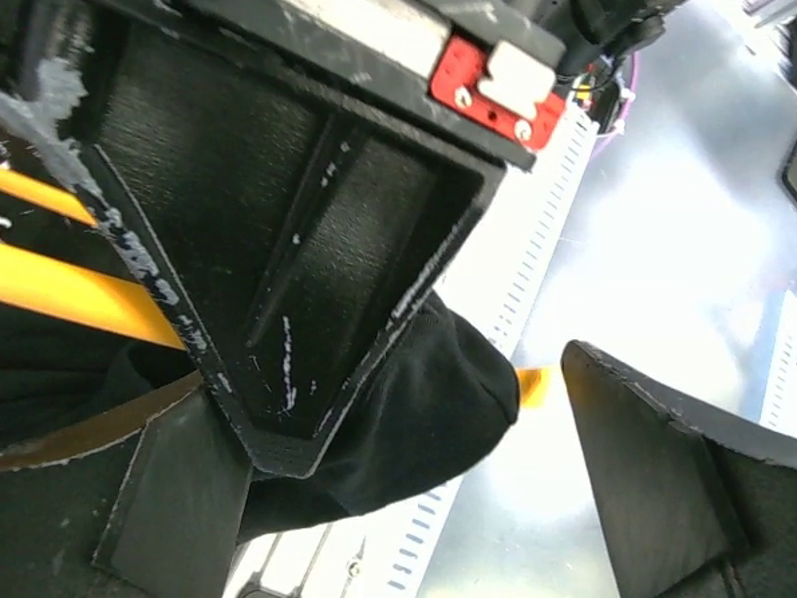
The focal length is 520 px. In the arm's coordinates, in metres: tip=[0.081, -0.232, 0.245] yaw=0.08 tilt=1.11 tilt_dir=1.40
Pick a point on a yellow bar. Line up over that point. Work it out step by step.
Yellow bar: pixel (131, 310)
Spot straight below the gripper: (271, 364)
Error right in the picture ≈ -0.072 m
Error up in the picture ≈ 0.003 m
Picture right, in the arm's axes = (cos(yaw), sin(yaw)) = (cos(0.08), sin(0.08)) = (0.997, 0.080)
Picture up, in the arm's axes = (-sin(yaw), cos(yaw)) = (-0.080, 0.997)
Move = error right * picture right + error up * picture up = -0.072 * (0.997, 0.080) + 0.003 * (-0.080, 0.997) = (-0.072, -0.003) m
Target = tip + move = (0.081, -0.232) + (-0.072, -0.003) = (0.009, -0.235) m
Distance to move = sqrt((-0.072)^2 + (-0.003)^2) = 0.072 m
Lined up before moving (within 0.02 m)? 0.072 >= 0.02, so no
